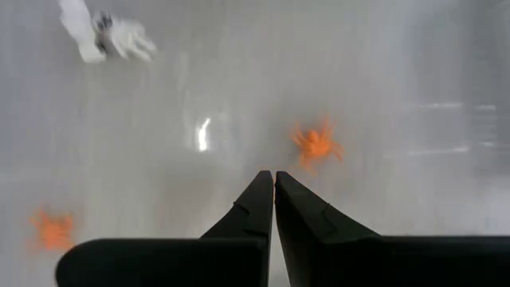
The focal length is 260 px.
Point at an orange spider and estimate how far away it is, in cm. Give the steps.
Pixel: (53, 227)
Edge pixels: (37, 231), (70, 229)
Size in pixels = sqrt((70 - 37)^2 + (231 - 229)^2) = 33 px
Real size: about 2.0 cm
Depth = focal length * real size / size in pixels = 260 * 2.0 / 33 = 15.8 cm
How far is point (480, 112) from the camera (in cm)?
15.1
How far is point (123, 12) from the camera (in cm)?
15.0
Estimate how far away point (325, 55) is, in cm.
15.1
